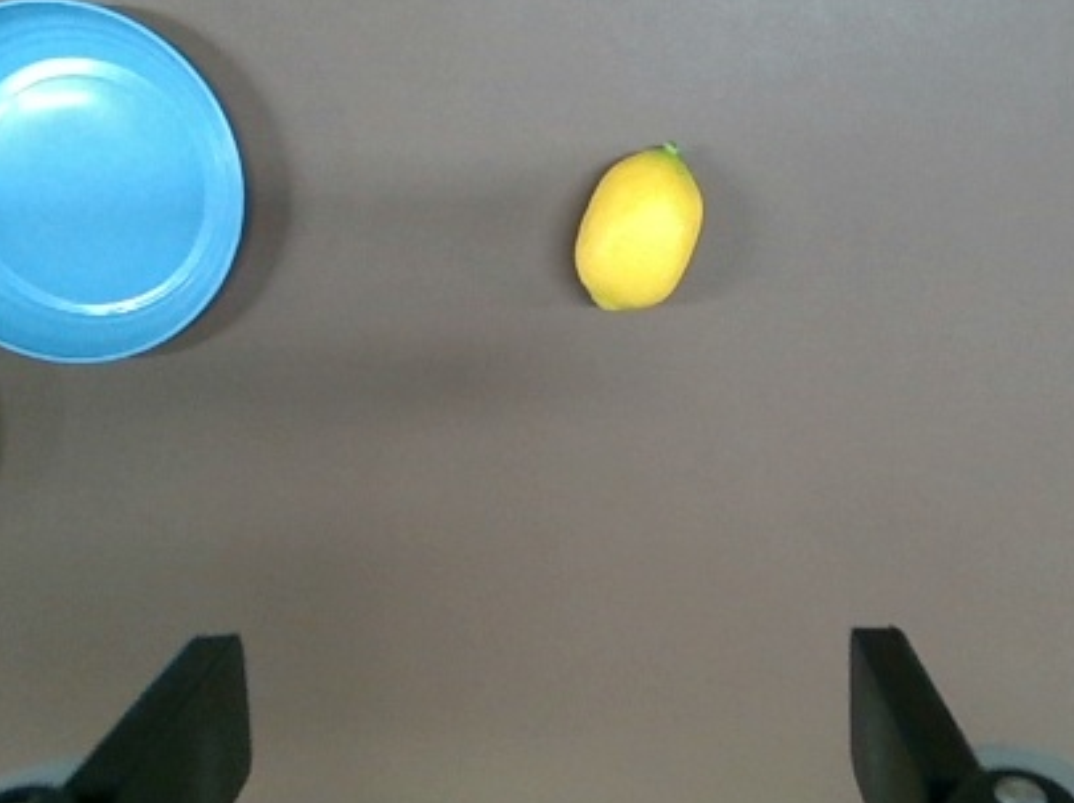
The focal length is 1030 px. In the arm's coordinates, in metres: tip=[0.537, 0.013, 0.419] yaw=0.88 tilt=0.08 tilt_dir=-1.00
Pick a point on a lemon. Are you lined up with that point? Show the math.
Lemon: pixel (640, 229)
Spot straight below the gripper: (608, 251)
Error right in the image ≈ 0.016 m
Error up in the image ≈ 0.012 m
Image right, in the arm's axes = (cos(yaw), sin(yaw)) = (cos(0.88), sin(0.88)) = (0.637, 0.771)
Image up, in the arm's axes = (-sin(yaw), cos(yaw)) = (-0.771, 0.637)
Move = error right × image right + error up × image up = 0.016 × (0.637, 0.771) + 0.012 × (-0.771, 0.637) = (0.001, 0.020) m
New position = tip + move = (0.537, 0.013) + (0.001, 0.020) = (0.538, 0.033) m
Distance to move = √(0.001² + 0.020²) = 0.02002 m
Lined up (within 0.02 m)? 0.02002 ≥ 0.02, so no
